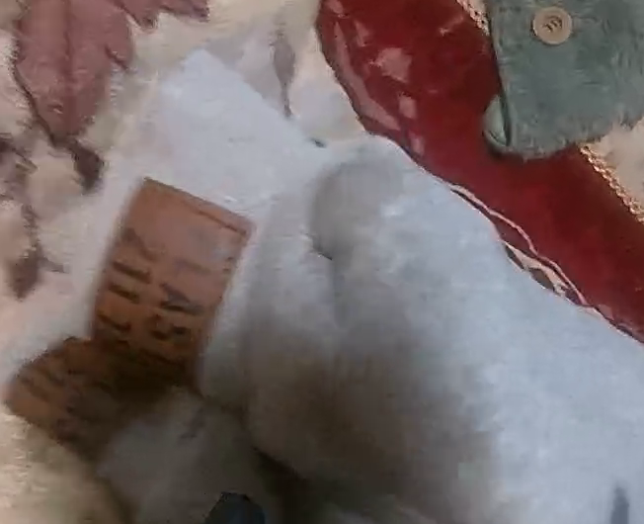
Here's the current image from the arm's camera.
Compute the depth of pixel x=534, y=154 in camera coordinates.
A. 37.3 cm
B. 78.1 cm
A.

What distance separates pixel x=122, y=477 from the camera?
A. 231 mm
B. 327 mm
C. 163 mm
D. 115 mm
C.

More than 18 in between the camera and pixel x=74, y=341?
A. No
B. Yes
A.

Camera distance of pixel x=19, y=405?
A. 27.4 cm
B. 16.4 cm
B.

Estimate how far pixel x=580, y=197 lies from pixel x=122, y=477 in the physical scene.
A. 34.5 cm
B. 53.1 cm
A.

